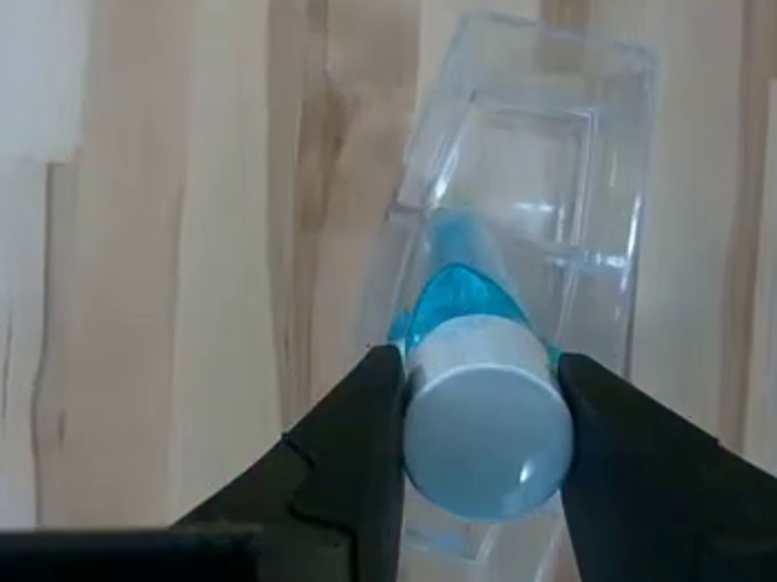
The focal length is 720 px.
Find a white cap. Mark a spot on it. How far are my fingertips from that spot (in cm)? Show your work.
Where the fingertips would meet: at (478, 381), depth ≈ 11.0 cm
White cap: at (485, 417), depth ≈ 8.9 cm
Ahead = object depth - fingertip depth = 8.9 - 11.0 = -2.1 cm
Right of the fingertips ≈ -0.1 cm
Down from the fingertips ≈ 0.1 cm
Straight-line distance = sqrt(ahead^2 + right^2 + down^2) = sqrt((-2.1)^2 + (-0.1)^2 + 0.1^2) = 2.1 cm
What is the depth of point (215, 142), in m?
0.260
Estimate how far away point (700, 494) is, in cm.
6.4
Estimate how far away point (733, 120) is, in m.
0.255
